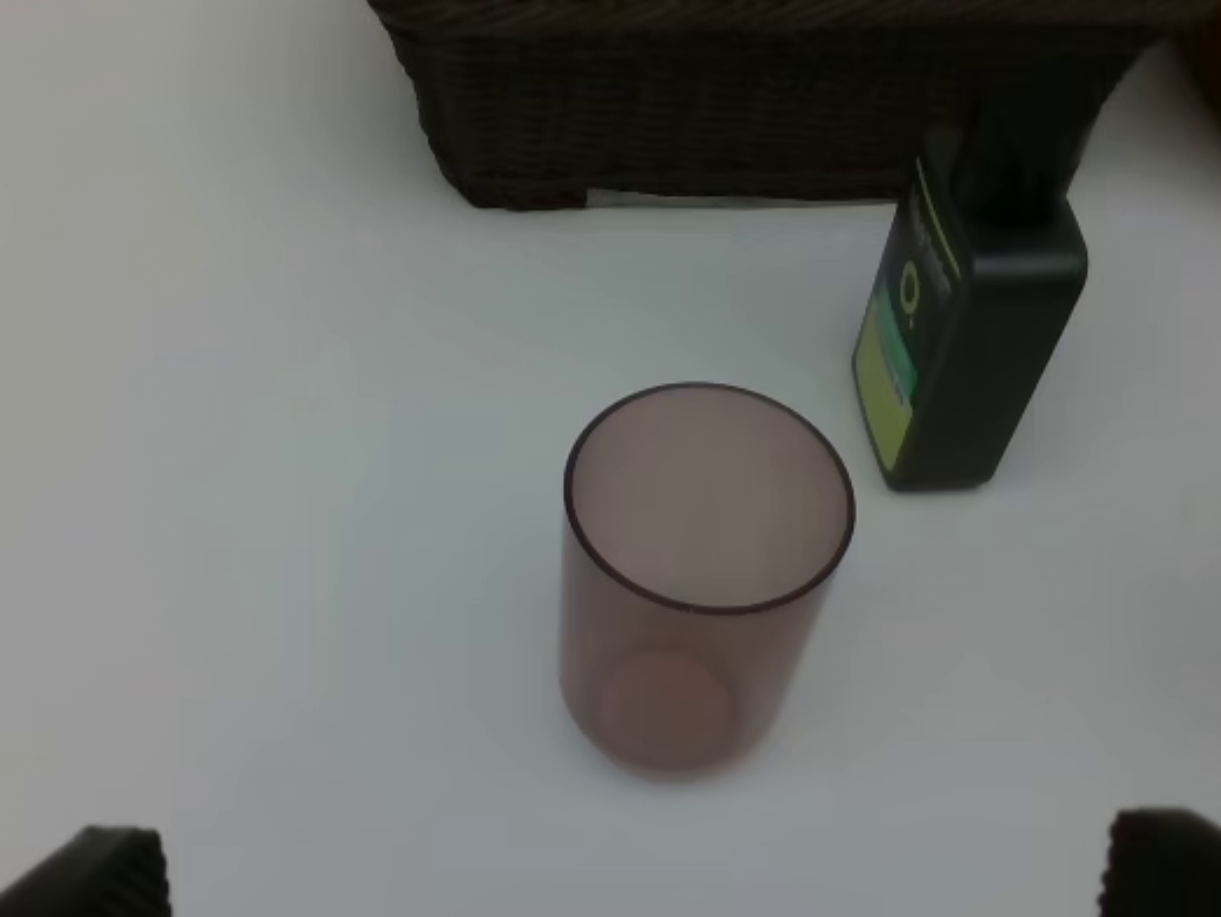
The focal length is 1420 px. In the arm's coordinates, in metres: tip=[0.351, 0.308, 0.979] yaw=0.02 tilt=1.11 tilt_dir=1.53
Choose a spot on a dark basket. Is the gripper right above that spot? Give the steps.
Dark basket: at (646, 71)
Spot straight below the gripper: below the image
Error right in the image ≈ 0.036 m
Error up in the image ≈ 0.379 m
Image right, in the arm's axes = (cos(yaw), sin(yaw)) = (cos(0.02), sin(0.02)) = (1.000, 0.020)
Image up, in the arm's axes = (-sin(yaw), cos(yaw)) = (-0.020, 1.000)
Move = error right × image right + error up × image up = 0.036 × (1.000, 0.020) + 0.379 × (-0.020, 1.000) = (0.028, 0.380) m
New position = tip + move = (0.351, 0.308) + (0.028, 0.380) = (0.379, 0.688) m
Distance to move = √(0.028² + 0.380²) = 0.381 m
Lined up (within 0.02 m)? 0.381 ≥ 0.02, so no
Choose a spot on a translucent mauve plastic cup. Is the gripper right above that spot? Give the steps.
Translucent mauve plastic cup: at (709, 499)
Spot straight below the gripper: below the image
Error right in the image ≈ 0.048 m
Error up in the image ≈ 0.195 m
Image right, in the arm's axes = (cos(yaw), sin(yaw)) = (cos(0.02), sin(0.02)) = (1.000, 0.020)
Image up, in the arm's axes = (-sin(yaw), cos(yaw)) = (-0.020, 1.000)
Move = error right × image right + error up × image up = 0.048 × (1.000, 0.020) + 0.195 × (-0.020, 1.000) = (0.044, 0.196) m
New position = tip + move = (0.351, 0.308) + (0.044, 0.196) = (0.395, 0.504) m
Distance to move = √(0.044² + 0.196²) = 0.201 m
Lined up (within 0.02 m)? 0.201 ≥ 0.02, so no
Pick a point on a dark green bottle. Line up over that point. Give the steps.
Dark green bottle: at (981, 281)
Spot straight below the gripper: below the image
Error right in the image ≈ 0.120 m
Error up in the image ≈ 0.245 m
Image right, in the arm's axes = (cos(yaw), sin(yaw)) = (cos(0.02), sin(0.02)) = (1.000, 0.020)
Image up, in the arm's axes = (-sin(yaw), cos(yaw)) = (-0.020, 1.000)
Move = error right × image right + error up × image up = 0.120 × (1.000, 0.020) + 0.245 × (-0.020, 1.000) = (0.115, 0.247) m
New position = tip + move = (0.351, 0.308) + (0.115, 0.247) = (0.466, 0.555) m
Distance to move = √(0.115² + 0.247²) = 0.272 m
Lined up already (within 0.02 m)? 0.272 ≥ 0.02, so no
